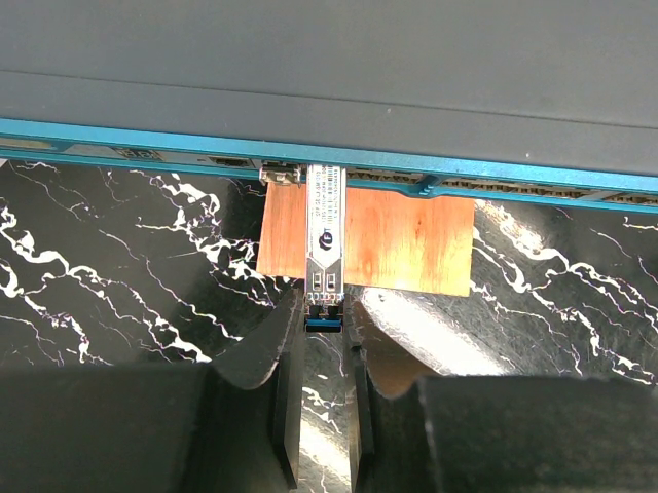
In this image, the depth of point 349,57 is roughly 129 mm.
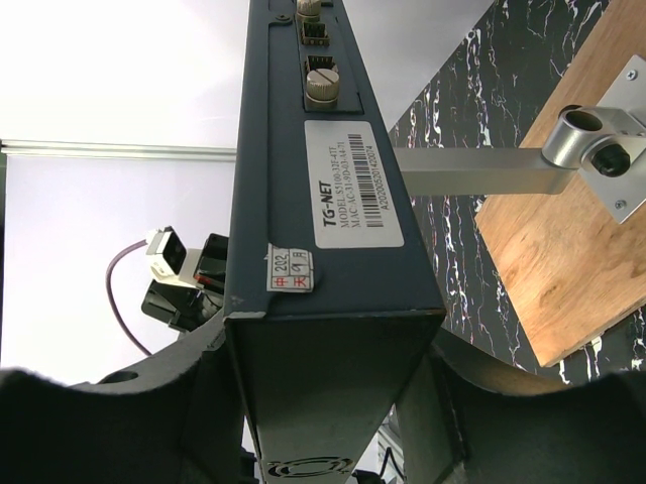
In this image, the depth of point 516,46 is roughly 494 mm.
